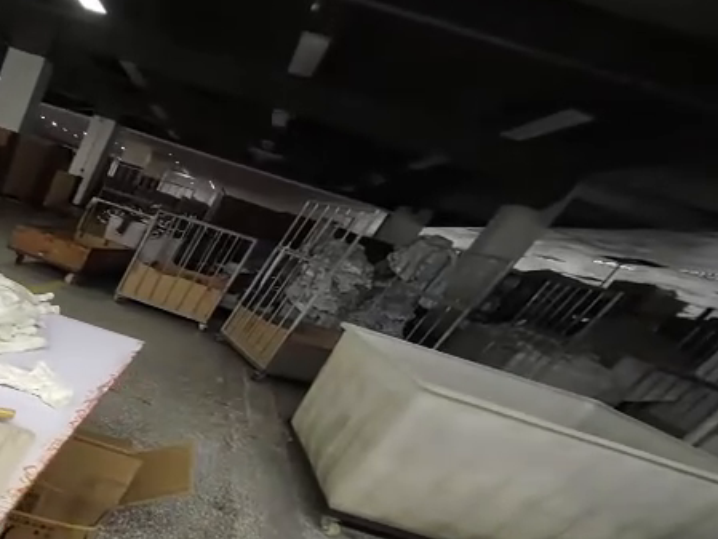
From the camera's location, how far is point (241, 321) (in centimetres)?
384.2

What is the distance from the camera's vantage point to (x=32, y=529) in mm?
981

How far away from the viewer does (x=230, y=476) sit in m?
1.905

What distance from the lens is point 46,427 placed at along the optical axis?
20.56 inches

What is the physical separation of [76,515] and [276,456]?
137.8 centimetres

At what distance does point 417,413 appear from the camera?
5.556ft

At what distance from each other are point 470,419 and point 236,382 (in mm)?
1627

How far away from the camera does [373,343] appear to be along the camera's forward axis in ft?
6.853

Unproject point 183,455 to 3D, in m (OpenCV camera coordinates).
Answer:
(-0.405, 0.625, 1.162)

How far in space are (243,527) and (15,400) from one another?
1410 millimetres

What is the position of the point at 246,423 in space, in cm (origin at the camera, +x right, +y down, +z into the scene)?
(-51.1, 102.7, 246.4)

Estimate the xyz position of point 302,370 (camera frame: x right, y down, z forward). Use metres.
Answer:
(-0.354, 0.948, 3.684)

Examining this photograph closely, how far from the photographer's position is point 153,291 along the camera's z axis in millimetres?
3697

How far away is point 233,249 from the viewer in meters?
4.634

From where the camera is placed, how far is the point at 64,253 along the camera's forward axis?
3.695 meters
